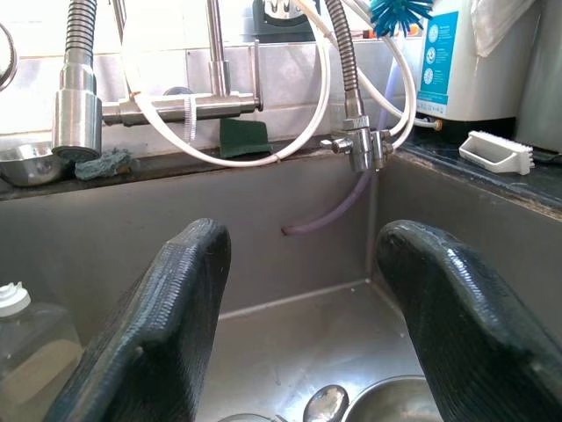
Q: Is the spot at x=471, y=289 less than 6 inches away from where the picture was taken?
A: Yes.
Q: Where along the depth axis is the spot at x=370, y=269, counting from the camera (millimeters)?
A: 547 millimeters.
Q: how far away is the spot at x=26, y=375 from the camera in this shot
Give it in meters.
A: 0.327 meters.
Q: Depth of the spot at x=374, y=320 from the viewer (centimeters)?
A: 48.9 centimeters.
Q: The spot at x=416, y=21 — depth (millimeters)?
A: 328 millimeters.
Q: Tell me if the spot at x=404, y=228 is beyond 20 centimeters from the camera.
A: No.
